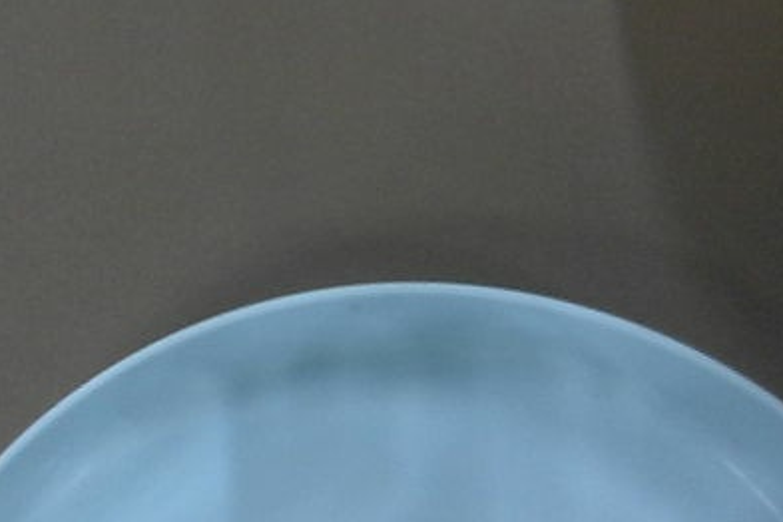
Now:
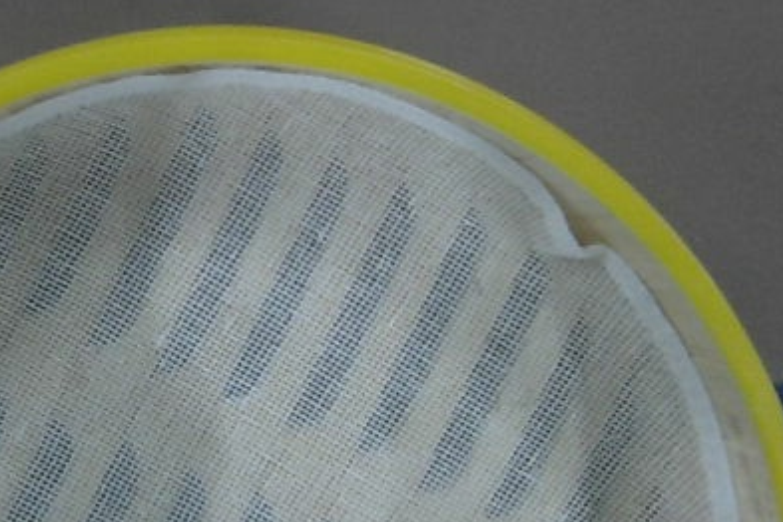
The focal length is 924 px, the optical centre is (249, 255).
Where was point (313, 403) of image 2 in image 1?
out of view
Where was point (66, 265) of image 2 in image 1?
out of view
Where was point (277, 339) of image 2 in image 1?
out of view
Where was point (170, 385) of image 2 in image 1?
out of view
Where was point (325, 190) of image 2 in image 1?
out of view
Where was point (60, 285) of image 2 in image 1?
out of view
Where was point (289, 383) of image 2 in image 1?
out of view
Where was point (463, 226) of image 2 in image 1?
out of view
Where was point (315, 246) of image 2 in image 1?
out of view
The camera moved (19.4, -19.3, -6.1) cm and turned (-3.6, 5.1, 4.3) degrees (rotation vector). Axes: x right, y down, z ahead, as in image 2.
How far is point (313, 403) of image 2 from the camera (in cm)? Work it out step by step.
Match in image 1: out of view, so can't triangulate
Depth by eye ≈ 19.8 cm
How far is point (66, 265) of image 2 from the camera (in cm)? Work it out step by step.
Match in image 1: out of view, so can't triangulate
Depth by eye ≈ 19.6 cm
